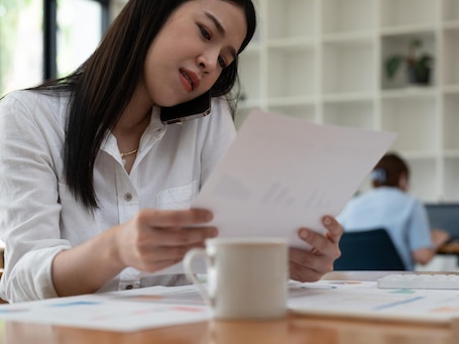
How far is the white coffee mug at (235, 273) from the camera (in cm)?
92.5
